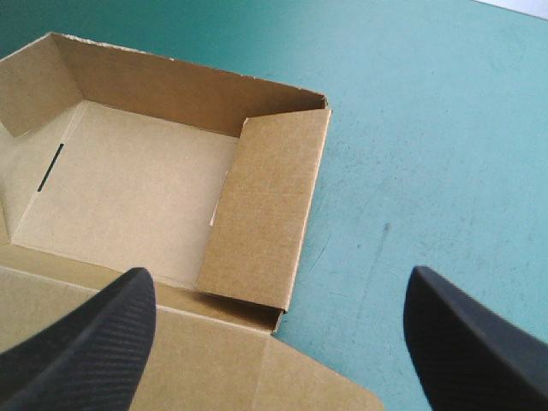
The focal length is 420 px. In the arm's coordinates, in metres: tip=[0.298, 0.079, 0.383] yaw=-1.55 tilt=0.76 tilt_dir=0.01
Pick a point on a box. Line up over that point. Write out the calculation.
Box: at (128, 196)
Spot straight below the gripper: (268, 334)
Gap right in the image ≈ -0.149 m
Gap up in the image ≈ 0.142 m
Image right, in the arm's axes = (cos(yaw), sin(yaw)) = (cos(-1.55), sin(-1.55)) = (0.021, -1.000)
Image up, in the arm's axes = (-sin(yaw), cos(yaw)) = (1.000, 0.021)
Move = gap right * image right + gap up * image up = -0.149 * (0.021, -1.000) + 0.142 * (1.000, 0.021) = (0.139, 0.152) m
New position = tip + move = (0.298, 0.079) + (0.139, 0.152) = (0.437, 0.231) m
Distance to move = sqrt(0.139^2 + 0.152^2) = 0.206 m
Lined up before moving (within 0.02 m)? 0.206 >= 0.02, so no
